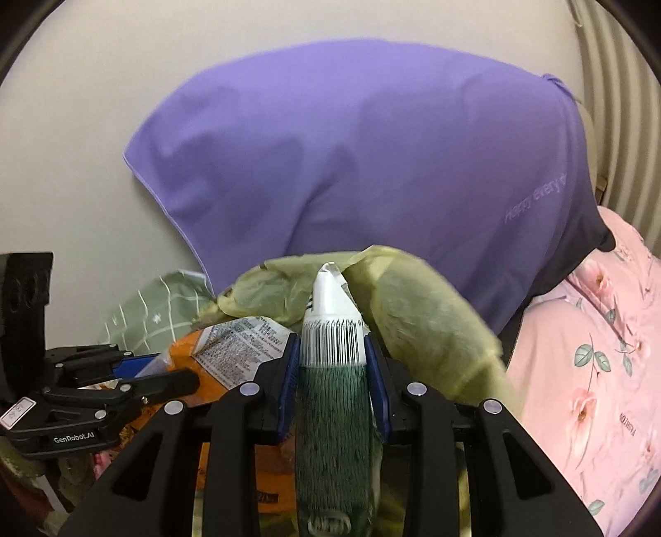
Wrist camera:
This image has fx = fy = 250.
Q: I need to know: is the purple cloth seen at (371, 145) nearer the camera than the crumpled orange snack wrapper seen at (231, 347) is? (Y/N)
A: N
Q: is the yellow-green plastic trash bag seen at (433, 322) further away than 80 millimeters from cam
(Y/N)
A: Y
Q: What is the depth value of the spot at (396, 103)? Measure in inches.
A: approximately 7.9 inches
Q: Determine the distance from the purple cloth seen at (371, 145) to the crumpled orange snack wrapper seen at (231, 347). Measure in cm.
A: approximately 19.9 centimeters
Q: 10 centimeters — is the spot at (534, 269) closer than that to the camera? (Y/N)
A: N
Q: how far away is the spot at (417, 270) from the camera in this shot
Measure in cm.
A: approximately 13.2 centimeters
